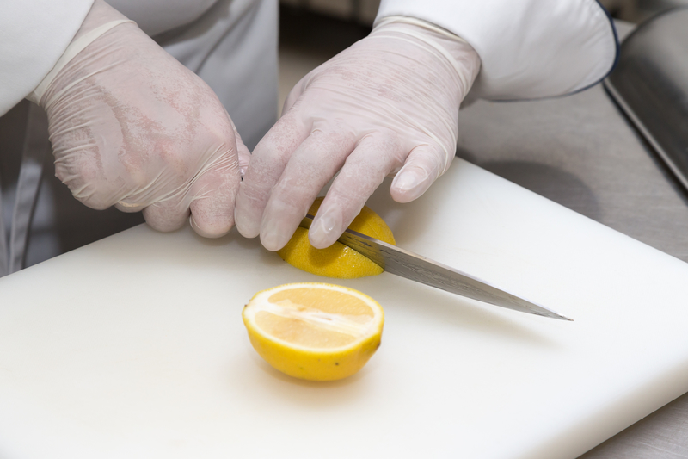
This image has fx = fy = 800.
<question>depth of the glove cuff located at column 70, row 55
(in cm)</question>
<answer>~48.1 cm</answer>
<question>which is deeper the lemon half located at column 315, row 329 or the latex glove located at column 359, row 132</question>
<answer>the latex glove</answer>
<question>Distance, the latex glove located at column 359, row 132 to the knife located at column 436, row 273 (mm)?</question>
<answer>~102 mm</answer>
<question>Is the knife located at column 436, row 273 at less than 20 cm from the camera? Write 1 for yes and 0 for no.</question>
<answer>0</answer>
